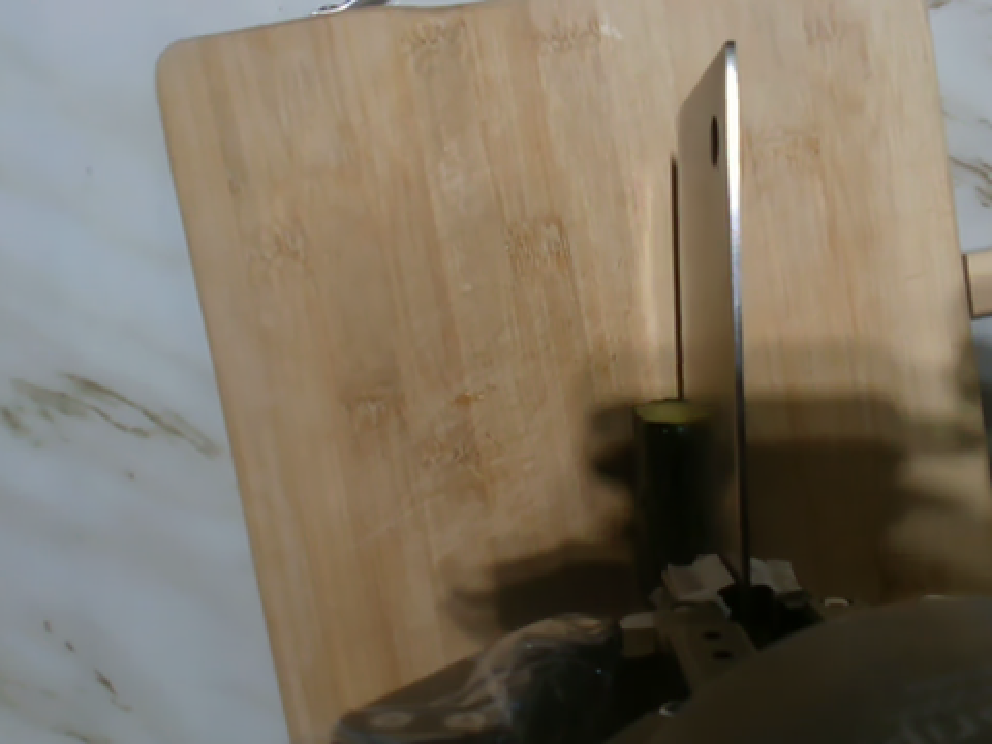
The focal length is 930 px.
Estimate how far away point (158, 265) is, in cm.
31.0
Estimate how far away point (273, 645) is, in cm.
30.5
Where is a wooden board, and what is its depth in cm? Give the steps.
Location: (420, 151)
Opposite edges: (222, 397), (955, 245)
Size in pixels = sqrt((955 - 222)**2 + (397 - 245)**2) = 749 px
Actual size ~ 23.2 cm
Depth = focal length * actual size / size in pixels = 930 * 23.2 / 749 = 28.8 cm
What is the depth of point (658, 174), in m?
0.287
